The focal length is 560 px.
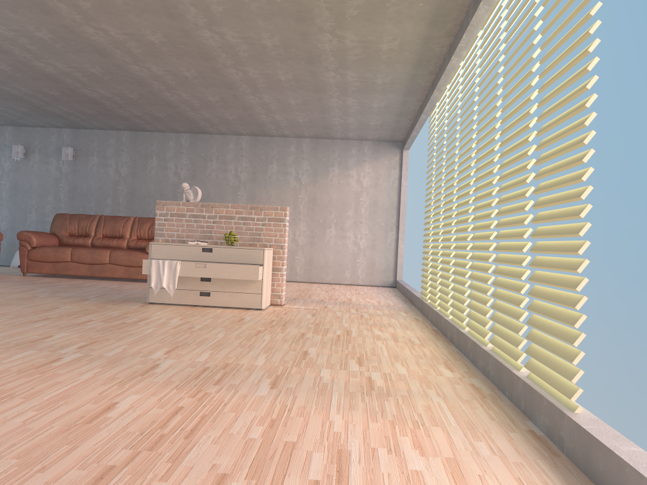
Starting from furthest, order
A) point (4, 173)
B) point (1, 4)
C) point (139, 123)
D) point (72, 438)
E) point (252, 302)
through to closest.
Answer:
point (4, 173)
point (139, 123)
point (252, 302)
point (1, 4)
point (72, 438)

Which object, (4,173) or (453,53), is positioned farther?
(4,173)

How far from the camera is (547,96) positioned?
240cm

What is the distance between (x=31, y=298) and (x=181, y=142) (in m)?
4.77

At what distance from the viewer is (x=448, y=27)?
4499 mm

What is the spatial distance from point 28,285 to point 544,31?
6.39 meters

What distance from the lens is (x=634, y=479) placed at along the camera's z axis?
1461mm

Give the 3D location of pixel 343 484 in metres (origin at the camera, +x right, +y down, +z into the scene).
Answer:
(0.06, 0.69, 1.60)

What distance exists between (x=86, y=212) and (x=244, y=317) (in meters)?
6.04

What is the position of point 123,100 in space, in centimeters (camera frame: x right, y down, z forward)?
(-269, -191, 753)

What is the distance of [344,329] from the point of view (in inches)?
179

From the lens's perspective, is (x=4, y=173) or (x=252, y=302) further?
(x=4, y=173)

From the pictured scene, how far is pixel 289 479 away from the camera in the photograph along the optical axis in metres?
1.62

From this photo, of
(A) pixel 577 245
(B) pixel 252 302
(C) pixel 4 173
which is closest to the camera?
(A) pixel 577 245

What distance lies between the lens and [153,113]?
8.26 meters

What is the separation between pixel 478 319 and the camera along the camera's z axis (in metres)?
3.45

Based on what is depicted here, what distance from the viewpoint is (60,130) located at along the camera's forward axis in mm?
9808

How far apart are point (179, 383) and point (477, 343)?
5.69 ft

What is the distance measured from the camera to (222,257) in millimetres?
5492

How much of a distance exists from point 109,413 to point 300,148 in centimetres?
781

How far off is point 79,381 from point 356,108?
5527 mm

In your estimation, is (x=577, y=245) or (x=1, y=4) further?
(x=1, y=4)

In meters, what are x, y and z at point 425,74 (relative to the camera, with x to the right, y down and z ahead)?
(1.04, -1.72, 5.73)
